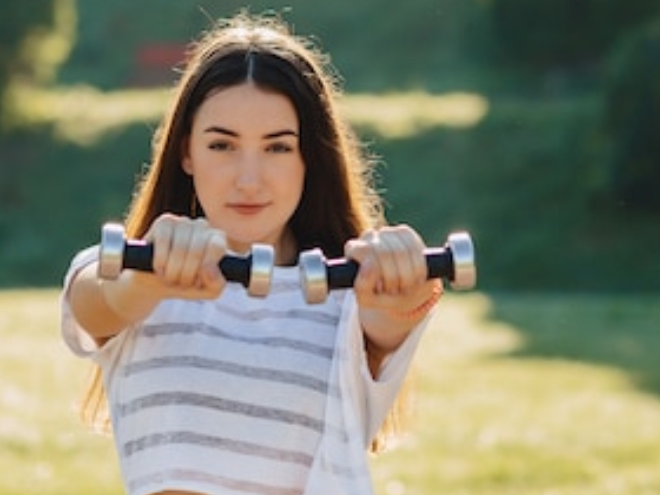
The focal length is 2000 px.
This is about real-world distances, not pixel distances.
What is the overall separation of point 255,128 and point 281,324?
359 millimetres

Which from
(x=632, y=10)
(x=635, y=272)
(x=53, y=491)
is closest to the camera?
(x=53, y=491)

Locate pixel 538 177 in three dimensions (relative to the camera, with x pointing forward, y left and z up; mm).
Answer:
(23409, -2448, 816)

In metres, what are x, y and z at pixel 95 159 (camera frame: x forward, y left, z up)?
(24.11, 2.82, 1.06)

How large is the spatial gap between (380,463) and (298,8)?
70.5ft

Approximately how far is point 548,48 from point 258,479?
81.6 ft

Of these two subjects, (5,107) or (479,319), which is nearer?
(479,319)

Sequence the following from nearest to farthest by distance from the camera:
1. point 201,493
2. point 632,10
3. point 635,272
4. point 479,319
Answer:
point 201,493 → point 479,319 → point 635,272 → point 632,10

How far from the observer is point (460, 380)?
44.7ft

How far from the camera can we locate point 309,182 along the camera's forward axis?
148 inches

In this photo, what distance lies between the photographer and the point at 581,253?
22.1m

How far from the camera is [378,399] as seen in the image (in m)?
3.55

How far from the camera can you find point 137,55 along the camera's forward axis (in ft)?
99.7

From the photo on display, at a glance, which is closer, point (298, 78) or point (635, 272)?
point (298, 78)

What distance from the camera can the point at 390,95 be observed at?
28.2 m

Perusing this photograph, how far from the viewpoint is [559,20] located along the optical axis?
2776cm

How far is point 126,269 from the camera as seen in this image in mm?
3178

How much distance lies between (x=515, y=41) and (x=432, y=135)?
13.8ft

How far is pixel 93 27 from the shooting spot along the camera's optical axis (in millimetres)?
31197

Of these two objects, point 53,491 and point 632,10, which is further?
point 632,10

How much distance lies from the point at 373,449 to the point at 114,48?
27.1 meters

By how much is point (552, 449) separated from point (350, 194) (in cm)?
758

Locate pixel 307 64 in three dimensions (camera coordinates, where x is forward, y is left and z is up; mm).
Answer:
(3691, 41, 336)
